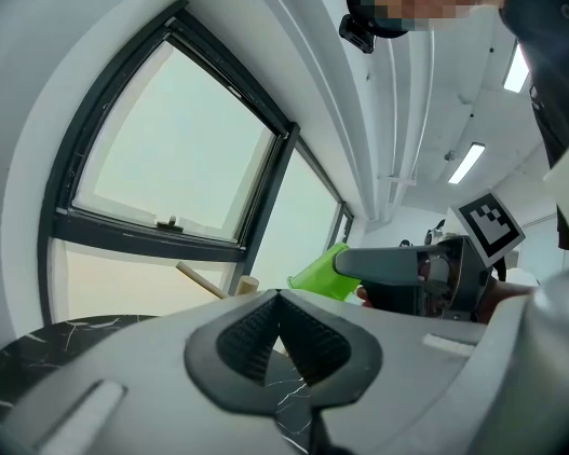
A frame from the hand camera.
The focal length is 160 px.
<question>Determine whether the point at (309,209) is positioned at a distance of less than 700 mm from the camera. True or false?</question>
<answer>False</answer>
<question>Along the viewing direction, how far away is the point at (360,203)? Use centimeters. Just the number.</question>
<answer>221.8</answer>
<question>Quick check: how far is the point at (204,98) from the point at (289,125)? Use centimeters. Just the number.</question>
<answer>56.4</answer>
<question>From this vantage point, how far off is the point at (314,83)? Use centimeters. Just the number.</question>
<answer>58.0</answer>
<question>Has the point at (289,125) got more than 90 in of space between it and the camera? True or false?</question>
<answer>False</answer>
